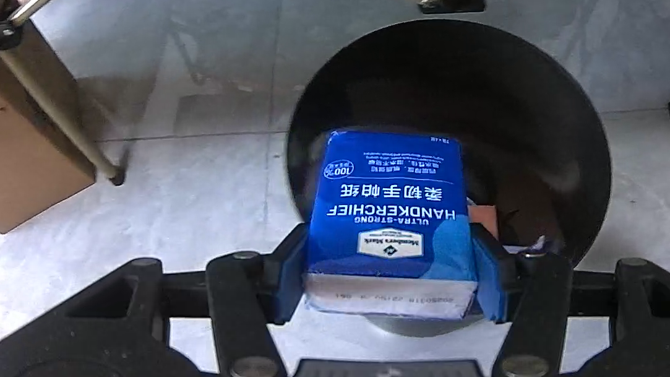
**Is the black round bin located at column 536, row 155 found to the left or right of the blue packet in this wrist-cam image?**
right

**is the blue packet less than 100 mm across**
Yes.

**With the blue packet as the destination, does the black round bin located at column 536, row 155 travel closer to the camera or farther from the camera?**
closer

